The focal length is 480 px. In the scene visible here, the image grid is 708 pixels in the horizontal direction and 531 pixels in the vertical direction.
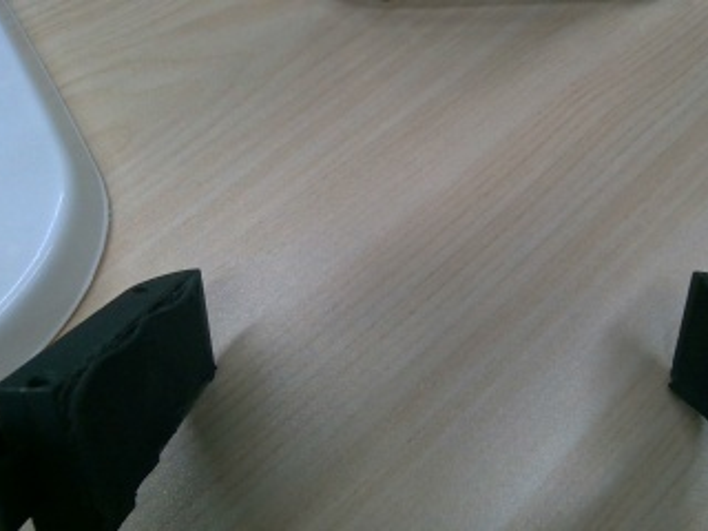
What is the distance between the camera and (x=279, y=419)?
0.097 metres

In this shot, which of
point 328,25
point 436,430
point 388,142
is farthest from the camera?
point 328,25

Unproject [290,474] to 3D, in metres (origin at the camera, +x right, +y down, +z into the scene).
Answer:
(-0.012, 0.039, 0.092)

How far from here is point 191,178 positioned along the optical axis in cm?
12.4

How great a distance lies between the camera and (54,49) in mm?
148

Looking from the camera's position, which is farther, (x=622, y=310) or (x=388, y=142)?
(x=388, y=142)

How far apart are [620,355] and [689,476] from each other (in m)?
0.025

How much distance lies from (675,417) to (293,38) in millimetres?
137

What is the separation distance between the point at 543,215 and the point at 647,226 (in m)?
0.024

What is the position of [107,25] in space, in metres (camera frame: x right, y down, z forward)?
(-0.074, -0.073, 0.152)

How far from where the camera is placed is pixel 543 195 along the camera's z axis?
4.43 inches

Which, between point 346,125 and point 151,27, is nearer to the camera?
point 346,125

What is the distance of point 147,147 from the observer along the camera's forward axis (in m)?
0.130

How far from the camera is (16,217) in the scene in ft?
0.351

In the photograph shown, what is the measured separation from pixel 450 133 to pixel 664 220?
2.21 inches

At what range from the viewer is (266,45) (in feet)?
0.468

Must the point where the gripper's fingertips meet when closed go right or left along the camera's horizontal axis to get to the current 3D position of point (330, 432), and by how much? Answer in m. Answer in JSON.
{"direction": "left", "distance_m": 0.025}

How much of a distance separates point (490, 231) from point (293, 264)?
0.151 ft

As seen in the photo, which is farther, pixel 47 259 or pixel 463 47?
pixel 463 47

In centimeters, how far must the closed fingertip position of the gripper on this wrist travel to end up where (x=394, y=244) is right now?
1.6

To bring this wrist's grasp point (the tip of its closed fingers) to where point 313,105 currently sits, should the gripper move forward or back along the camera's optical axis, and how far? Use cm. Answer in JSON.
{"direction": "forward", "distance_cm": 1.9}

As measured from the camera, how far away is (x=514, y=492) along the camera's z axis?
0.086m

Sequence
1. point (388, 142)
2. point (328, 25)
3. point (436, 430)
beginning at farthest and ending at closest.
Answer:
point (328, 25), point (388, 142), point (436, 430)

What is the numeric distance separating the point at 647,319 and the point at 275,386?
0.261 ft

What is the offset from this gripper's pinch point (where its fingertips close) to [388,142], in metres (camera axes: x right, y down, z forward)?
(-0.011, -0.039, 0.012)

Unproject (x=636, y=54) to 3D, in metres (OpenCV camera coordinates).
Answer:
(0.081, -0.061, 0.130)

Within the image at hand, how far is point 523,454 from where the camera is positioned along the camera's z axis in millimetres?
89
